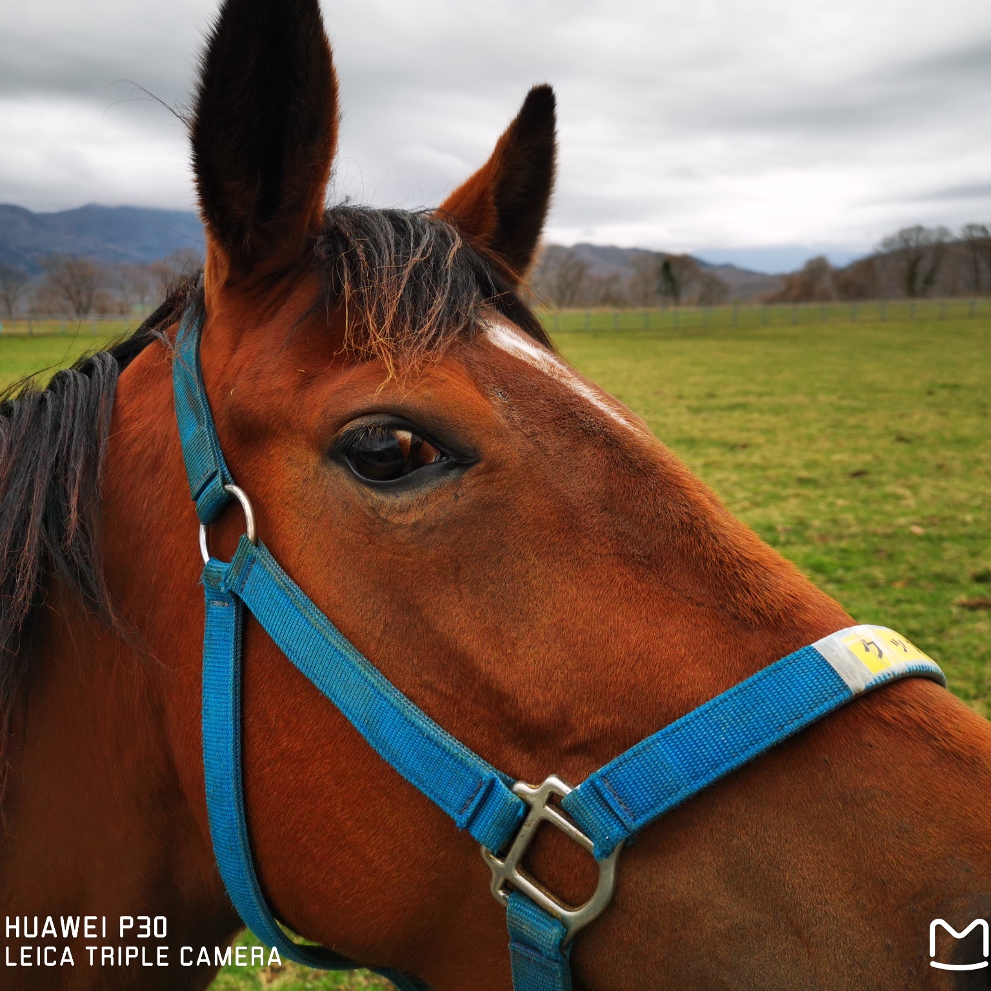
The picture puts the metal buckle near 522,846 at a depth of 42.9 cm.
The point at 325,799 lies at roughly 46.6 cm from the camera.
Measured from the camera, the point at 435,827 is 44.8 cm away.
